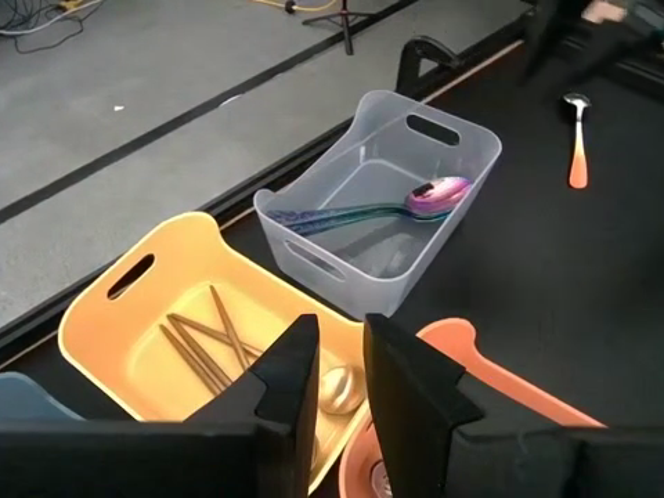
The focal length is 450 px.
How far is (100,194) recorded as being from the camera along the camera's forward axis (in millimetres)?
1572

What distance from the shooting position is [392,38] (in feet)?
7.284

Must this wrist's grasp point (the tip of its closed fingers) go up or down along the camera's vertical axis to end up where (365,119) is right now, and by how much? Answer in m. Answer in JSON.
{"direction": "up", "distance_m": 0.148}

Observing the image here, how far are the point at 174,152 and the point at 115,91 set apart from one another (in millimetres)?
551

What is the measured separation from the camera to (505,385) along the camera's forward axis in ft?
1.018

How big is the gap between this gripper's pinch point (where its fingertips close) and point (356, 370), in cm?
23.8

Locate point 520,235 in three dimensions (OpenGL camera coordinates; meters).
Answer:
(0.179, 0.012, -0.443)

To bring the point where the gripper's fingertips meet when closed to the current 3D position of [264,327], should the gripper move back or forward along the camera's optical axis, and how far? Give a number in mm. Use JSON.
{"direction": "forward", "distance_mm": 261}

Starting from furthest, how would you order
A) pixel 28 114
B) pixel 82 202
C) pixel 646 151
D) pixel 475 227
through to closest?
pixel 28 114
pixel 82 202
pixel 646 151
pixel 475 227

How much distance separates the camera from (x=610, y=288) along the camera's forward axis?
16.10 inches

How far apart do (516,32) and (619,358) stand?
1.554 feet

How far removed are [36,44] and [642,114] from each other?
2.644 m

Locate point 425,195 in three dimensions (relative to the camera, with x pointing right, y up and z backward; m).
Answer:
(0.087, 0.050, -0.432)

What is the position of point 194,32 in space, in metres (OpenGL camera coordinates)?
(-0.710, 1.113, -2.253)

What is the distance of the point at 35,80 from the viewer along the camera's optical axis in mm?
1996

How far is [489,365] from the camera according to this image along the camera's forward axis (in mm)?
311

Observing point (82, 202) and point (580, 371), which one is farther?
point (82, 202)

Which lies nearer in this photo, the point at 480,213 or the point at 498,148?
the point at 498,148

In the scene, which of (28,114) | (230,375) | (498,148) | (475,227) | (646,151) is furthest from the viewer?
(28,114)

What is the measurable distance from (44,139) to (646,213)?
201.6 centimetres

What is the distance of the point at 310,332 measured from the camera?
3.64 inches

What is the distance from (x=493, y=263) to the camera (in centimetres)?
42.2

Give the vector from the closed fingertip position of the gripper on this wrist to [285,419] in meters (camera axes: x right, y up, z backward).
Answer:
(-0.008, -0.002, 0.052)

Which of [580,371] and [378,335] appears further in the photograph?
[580,371]

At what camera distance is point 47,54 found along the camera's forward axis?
6.987 ft

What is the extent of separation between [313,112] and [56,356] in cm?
164.8

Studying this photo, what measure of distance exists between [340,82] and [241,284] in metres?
1.793
